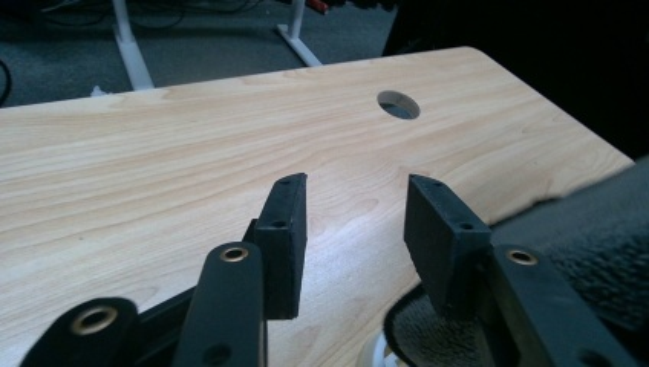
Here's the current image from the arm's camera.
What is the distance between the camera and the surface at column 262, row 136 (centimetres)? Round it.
28 centimetres
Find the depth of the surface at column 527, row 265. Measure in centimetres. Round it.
6 centimetres
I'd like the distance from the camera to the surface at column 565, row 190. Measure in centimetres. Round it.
34 centimetres
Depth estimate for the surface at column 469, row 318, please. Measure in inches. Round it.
3 inches
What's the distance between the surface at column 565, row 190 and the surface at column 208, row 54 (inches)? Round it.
57 inches
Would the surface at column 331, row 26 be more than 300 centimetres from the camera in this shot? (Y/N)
N
